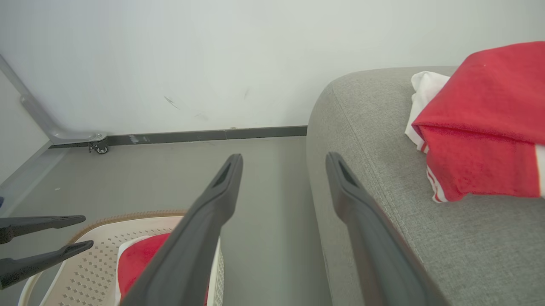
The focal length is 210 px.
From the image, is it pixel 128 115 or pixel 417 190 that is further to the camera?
pixel 128 115

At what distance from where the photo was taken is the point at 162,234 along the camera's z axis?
1.438 ft

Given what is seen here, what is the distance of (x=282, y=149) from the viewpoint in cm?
78.2

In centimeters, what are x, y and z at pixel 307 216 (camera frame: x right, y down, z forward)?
(10.0, 18.0, 58.3)

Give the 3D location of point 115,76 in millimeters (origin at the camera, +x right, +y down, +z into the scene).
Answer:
(-505, -245, 669)

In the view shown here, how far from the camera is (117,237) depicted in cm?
45.6

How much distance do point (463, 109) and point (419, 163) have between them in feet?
0.236

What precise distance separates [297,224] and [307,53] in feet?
1.638

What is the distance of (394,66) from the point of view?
2.168 feet

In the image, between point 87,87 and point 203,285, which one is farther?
point 87,87

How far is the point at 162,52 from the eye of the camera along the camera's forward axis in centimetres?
62.4

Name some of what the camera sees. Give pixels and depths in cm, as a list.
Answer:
- black baseboard (191,136): 83.7 cm
- small caster (98,148): 80.7 cm

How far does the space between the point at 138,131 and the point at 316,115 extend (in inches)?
28.44

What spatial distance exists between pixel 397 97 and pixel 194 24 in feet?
1.807

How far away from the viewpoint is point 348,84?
15.61 inches

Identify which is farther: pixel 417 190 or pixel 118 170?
pixel 118 170

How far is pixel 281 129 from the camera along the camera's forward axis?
827 mm

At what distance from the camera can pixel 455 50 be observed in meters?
0.628
